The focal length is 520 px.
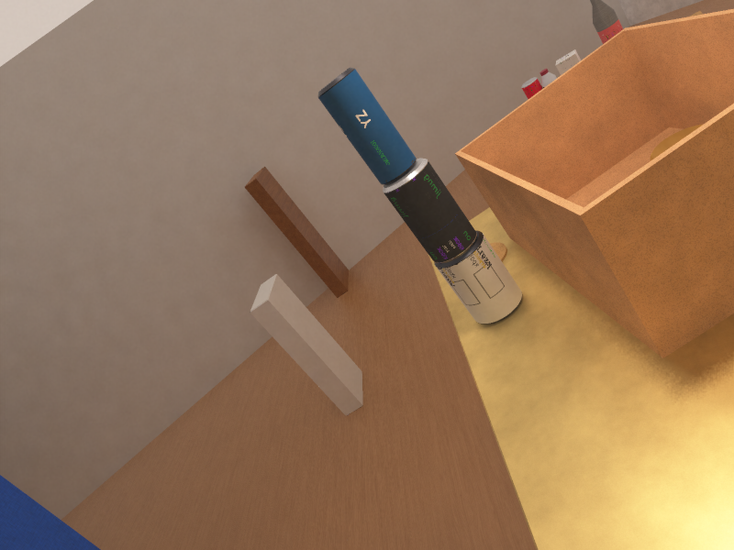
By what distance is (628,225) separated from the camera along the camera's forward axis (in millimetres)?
432

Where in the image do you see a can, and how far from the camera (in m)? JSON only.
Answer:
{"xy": [367, 126], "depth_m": 0.592}

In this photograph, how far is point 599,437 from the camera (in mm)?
458

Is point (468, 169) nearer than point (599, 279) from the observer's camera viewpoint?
No

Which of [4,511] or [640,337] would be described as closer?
[640,337]

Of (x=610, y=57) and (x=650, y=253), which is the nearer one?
(x=650, y=253)

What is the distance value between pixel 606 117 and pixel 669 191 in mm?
424

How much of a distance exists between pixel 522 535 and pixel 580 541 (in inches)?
48.08

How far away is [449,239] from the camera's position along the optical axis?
0.636 meters

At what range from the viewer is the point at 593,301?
59.3 cm

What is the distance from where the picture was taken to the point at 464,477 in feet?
5.776

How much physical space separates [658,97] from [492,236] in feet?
1.050

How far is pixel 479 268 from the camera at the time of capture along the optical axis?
2.145 feet

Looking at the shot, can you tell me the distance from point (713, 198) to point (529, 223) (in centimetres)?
21.7

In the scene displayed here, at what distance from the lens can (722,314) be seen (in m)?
0.471

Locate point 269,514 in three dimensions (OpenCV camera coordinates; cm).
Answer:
(-42.7, 104.9, 228.1)

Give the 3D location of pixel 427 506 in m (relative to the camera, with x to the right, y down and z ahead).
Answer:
(0.203, 0.783, 1.762)

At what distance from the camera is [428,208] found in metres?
0.620
